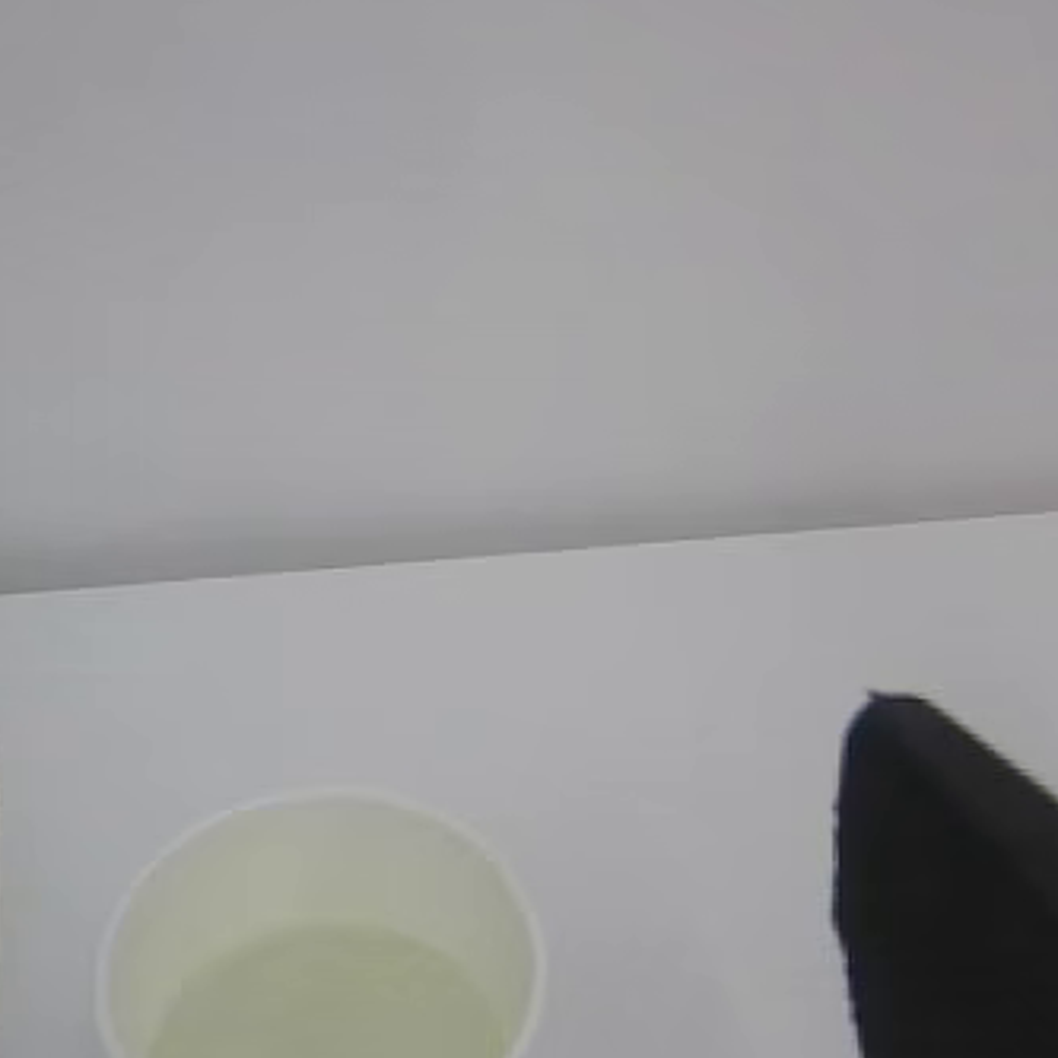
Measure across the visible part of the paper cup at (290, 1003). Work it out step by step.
Actual span ≈ 8.2 cm
Opposite edges: (96, 1003), (541, 1003)
Span in the image = 541 - 96 = 445 px
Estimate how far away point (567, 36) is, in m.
0.513
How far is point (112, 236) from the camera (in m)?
0.539
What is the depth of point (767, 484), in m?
0.636
